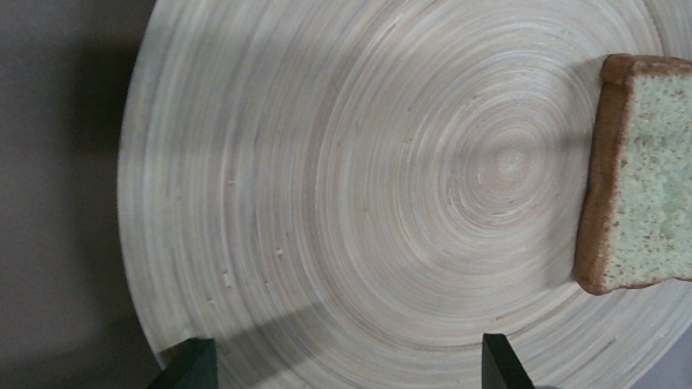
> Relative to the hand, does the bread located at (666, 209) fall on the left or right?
Right
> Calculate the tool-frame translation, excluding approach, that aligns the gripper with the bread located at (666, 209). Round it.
Right 0.16 m, then up 0.04 m
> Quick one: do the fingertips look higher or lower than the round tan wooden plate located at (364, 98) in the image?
Lower
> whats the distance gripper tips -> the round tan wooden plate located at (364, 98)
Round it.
About 0.09 m
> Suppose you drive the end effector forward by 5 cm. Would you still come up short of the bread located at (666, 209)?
Yes
